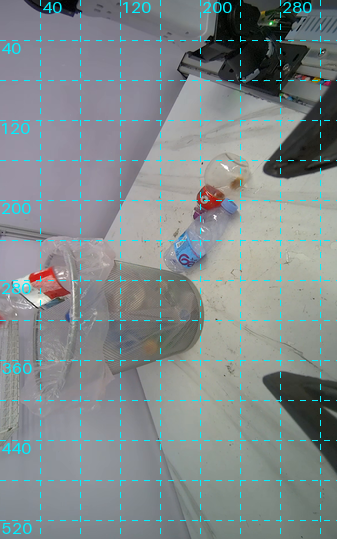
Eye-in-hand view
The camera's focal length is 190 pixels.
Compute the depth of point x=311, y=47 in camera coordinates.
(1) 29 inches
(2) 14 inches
(2) 14 inches

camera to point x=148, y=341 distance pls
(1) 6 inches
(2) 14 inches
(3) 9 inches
(2) 14 inches

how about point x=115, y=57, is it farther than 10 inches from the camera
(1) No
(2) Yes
(2) Yes

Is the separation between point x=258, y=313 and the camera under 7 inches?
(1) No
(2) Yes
(1) No

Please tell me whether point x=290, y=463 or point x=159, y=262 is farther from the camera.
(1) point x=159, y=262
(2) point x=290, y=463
(1) point x=159, y=262

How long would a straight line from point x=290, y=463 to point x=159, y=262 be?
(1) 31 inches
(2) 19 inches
(2) 19 inches

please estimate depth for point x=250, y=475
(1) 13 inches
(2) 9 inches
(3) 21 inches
(1) 13 inches

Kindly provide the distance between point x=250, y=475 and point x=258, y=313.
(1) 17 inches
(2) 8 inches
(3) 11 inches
(3) 11 inches

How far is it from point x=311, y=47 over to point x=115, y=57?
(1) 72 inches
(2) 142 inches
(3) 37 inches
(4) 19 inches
(4) 19 inches

